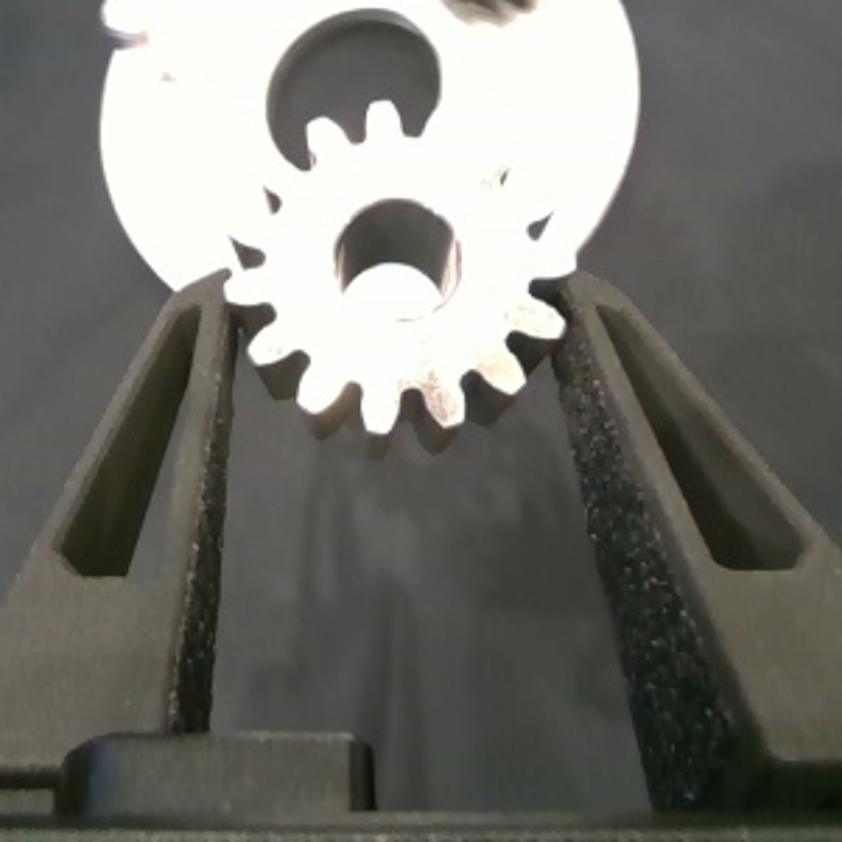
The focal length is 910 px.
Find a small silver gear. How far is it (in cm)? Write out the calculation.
Position in the image: (401, 211)
Endpoints: (303, 406), (479, 171)
Apparent span = sqrt((479 - 303)^2 + (406 - 171)^2) = 294 px
Physical span ≈ 3.6 cm
Depth = focal length * physical span / apparent span = 910 * 3.6 / 294 = 11.1 cm
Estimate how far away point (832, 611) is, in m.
0.071
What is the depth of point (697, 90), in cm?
22.7
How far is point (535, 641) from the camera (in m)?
0.206
